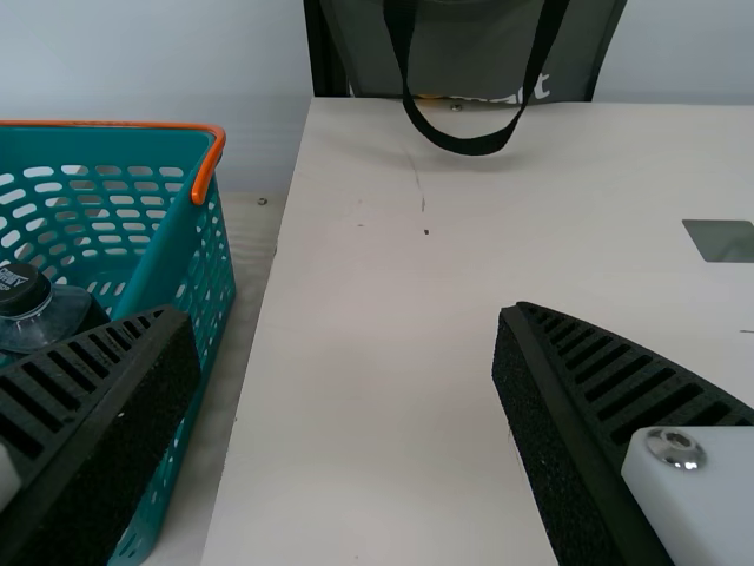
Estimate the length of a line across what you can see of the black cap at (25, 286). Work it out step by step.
True size ≈ 3.7 cm
Edge pixels: (25, 264), (25, 313)
Size in the image = 313 − 264 = 49 px
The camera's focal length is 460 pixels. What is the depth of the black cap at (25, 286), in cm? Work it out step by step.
Depth = focal length × true size ÷ size in the image = 460 × 3.7 ÷ 49 = 34.7 cm
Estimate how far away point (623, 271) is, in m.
0.371
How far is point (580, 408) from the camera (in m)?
0.082
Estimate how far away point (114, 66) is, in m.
0.694
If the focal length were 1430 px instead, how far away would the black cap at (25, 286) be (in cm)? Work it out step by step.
Depth = focal length × true size ÷ size in the image = 1430 × 3.7 ÷ 49 = 108.0 cm
